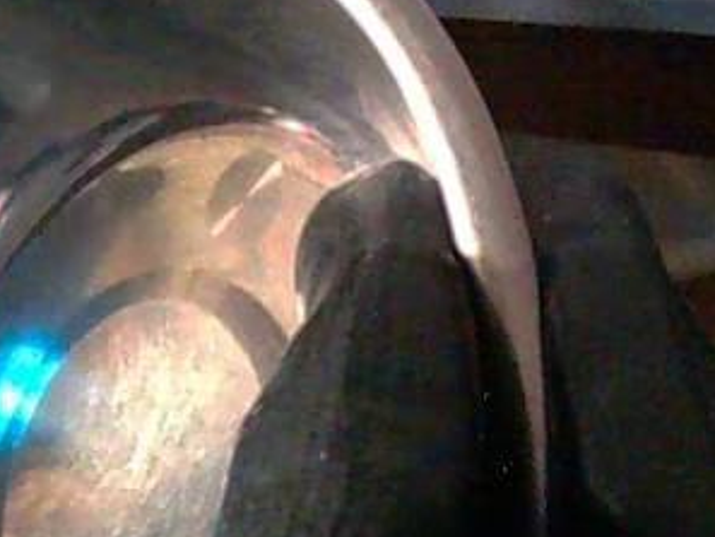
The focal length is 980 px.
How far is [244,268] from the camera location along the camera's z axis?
0.144 meters

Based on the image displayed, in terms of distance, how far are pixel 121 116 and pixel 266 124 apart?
1.14 inches

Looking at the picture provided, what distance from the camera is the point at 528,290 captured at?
0.076 meters

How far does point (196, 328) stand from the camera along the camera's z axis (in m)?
0.149

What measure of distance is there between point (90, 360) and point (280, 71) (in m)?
0.061

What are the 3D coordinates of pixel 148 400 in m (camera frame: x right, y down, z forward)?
(-0.031, 0.019, 0.151)

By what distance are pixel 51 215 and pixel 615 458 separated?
4.99 inches

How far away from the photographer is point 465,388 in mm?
66

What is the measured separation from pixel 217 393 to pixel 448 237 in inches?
2.82

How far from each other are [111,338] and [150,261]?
1.4cm

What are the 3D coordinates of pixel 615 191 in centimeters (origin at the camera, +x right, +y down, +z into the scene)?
(2.2, -0.7, 8.3)

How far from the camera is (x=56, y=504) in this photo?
158 mm

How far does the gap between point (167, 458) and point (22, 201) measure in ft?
0.173

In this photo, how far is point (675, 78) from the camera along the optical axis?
1.112 feet

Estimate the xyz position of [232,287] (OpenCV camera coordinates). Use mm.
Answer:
(-18, 3, 145)

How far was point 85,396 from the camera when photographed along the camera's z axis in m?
0.160

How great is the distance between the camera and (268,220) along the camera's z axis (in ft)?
0.463

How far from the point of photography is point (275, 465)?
0.210 ft
